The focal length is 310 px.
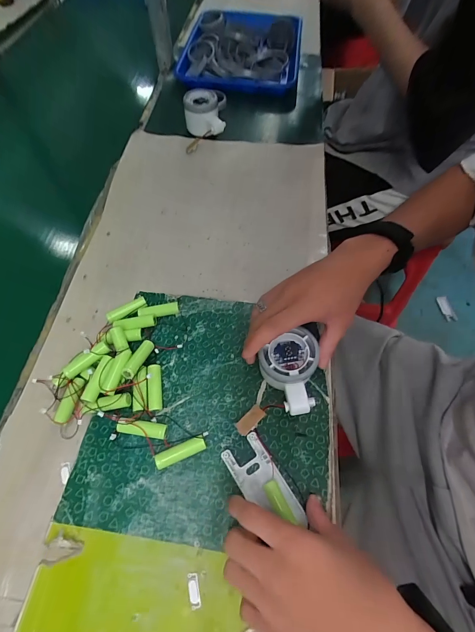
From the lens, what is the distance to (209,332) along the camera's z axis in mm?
366

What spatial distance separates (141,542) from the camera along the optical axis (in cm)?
27.0

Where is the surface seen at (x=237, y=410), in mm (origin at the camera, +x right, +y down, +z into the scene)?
(0, 100, 322)

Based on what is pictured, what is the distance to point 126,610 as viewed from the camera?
0.247 metres

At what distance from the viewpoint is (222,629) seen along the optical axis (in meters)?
0.241

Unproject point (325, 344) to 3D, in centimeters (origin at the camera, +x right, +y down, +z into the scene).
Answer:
(8.6, 2.8, 29.9)

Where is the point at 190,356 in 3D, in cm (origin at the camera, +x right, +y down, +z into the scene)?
(-5.4, 4.6, 35.2)

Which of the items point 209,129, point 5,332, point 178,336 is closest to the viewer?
point 178,336

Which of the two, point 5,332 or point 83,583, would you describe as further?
point 5,332

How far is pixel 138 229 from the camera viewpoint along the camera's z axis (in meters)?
0.442

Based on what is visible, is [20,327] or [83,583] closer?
[83,583]

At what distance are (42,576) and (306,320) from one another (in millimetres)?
311

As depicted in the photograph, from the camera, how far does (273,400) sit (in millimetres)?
327

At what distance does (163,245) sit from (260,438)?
0.290 m

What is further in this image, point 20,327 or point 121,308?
point 20,327

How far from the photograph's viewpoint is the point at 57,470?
295 millimetres

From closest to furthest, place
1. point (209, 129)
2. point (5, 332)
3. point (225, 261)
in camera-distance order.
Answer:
1. point (225, 261)
2. point (209, 129)
3. point (5, 332)

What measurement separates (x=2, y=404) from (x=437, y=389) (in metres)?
0.787

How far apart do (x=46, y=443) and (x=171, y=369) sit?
0.465ft

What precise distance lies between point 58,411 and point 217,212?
324 millimetres

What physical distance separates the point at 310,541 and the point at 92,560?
0.188 metres

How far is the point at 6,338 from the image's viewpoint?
0.630 metres

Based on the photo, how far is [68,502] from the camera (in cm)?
28.0
